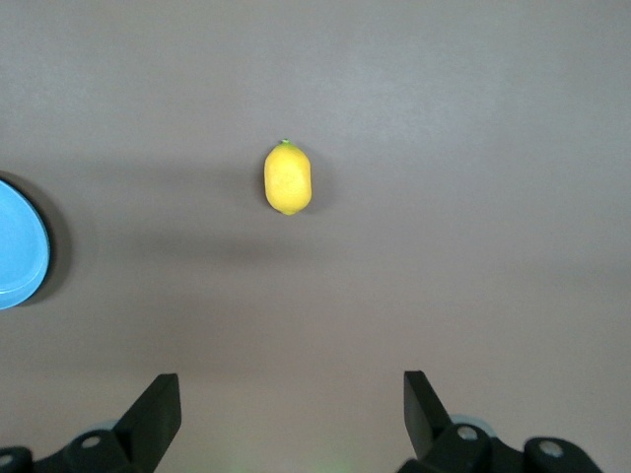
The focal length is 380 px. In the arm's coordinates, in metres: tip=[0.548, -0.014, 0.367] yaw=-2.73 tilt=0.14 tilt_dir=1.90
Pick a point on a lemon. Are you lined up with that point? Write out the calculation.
Lemon: at (288, 178)
Where the gripper would land: (310, 214)
Offset right in the image ≈ -0.024 m
Offset up in the image ≈ 0.054 m
Image right, in the arm's axes = (cos(yaw), sin(yaw)) = (cos(-2.73), sin(-2.73)) = (-0.916, -0.400)
Image up, in the arm's axes = (-sin(yaw), cos(yaw)) = (0.400, -0.916)
Move = offset right × image right + offset up × image up = -0.024 × (-0.916, -0.400) + 0.054 × (0.400, -0.916) = (0.044, -0.040) m
Target = tip + move = (0.548, -0.014) + (0.044, -0.040) = (0.592, -0.054) m
Length of the move = √(0.044² + (-0.040)²) = 0.059 m
Lined up (within 0.02 m)? 0.059 ≥ 0.02, so no
